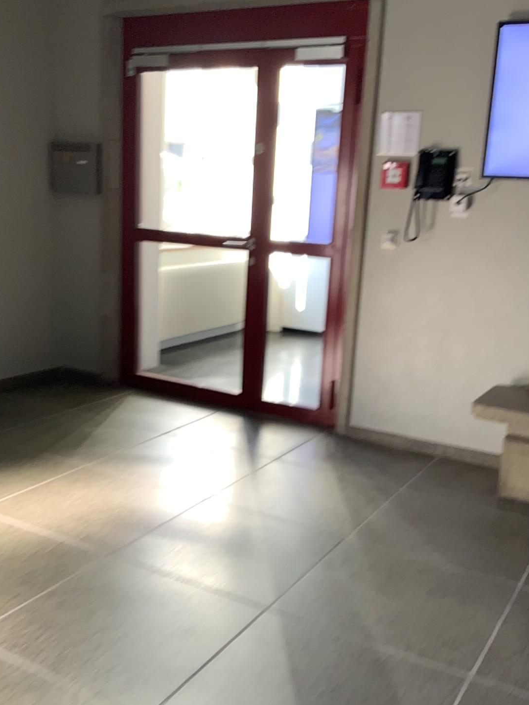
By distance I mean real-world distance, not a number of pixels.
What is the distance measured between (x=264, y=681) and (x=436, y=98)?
9.96 feet

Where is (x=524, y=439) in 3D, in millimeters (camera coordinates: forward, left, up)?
(3614, -1187, -397)

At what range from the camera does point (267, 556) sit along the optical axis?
3043mm

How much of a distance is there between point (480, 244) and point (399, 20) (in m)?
1.22

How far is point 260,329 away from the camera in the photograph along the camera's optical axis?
4.86m

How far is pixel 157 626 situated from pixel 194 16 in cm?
366

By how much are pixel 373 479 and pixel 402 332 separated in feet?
2.91

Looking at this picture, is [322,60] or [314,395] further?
[314,395]

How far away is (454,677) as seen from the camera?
2321 millimetres

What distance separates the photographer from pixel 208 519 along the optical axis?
11.0 feet

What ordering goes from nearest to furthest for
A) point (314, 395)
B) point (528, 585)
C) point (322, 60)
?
point (528, 585)
point (322, 60)
point (314, 395)

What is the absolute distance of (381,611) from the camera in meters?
2.68

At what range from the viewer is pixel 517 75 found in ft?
12.5

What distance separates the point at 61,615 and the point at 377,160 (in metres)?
2.88

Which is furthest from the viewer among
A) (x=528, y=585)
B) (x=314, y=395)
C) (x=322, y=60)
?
(x=314, y=395)

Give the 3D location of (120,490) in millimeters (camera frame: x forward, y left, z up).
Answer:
(3619, 668, -640)

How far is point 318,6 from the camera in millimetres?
4347

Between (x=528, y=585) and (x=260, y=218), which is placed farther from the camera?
(x=260, y=218)

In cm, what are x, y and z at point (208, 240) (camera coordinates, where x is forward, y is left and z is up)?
(501, 35, 70)

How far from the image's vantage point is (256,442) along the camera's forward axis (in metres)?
4.42

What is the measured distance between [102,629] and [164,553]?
0.57 m

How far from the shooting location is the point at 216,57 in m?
4.77
